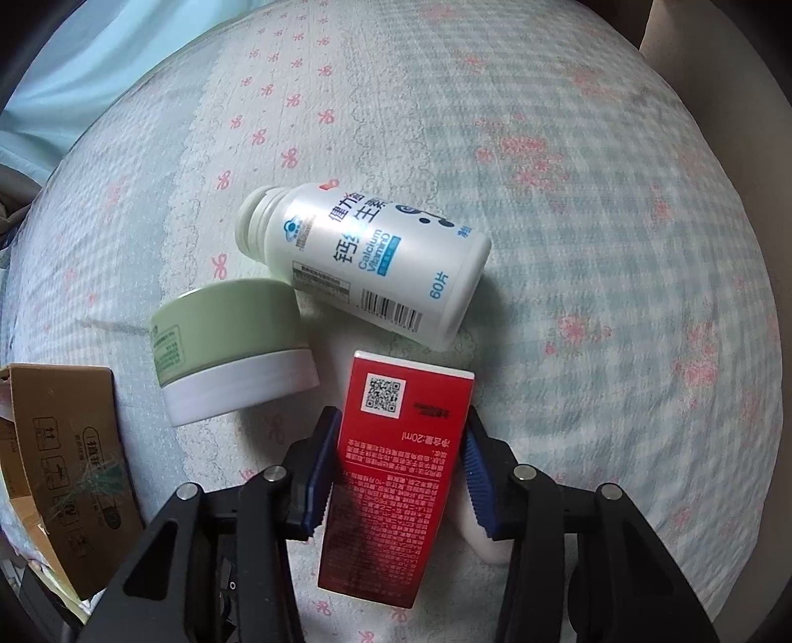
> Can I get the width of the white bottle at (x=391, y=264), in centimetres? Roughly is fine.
Roughly 4 centimetres
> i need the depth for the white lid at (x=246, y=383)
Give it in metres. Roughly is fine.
Roughly 0.09 metres
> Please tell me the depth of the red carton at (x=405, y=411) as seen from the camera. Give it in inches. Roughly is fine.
Roughly 4 inches
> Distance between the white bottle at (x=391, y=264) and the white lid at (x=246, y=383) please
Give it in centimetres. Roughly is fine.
Roughly 6 centimetres
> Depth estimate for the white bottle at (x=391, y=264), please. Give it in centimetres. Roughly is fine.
Roughly 9 centimetres
